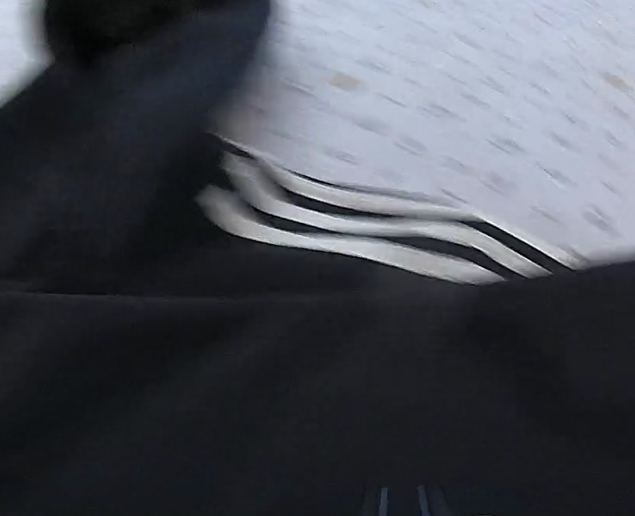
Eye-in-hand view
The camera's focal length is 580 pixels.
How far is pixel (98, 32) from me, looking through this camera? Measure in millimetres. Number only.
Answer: 375
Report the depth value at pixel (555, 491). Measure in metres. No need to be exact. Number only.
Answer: 0.15
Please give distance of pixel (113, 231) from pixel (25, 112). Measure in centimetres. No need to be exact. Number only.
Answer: 14
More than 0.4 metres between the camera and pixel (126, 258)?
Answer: no
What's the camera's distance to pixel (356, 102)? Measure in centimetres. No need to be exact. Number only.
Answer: 37
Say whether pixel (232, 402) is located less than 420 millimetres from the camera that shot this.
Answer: yes
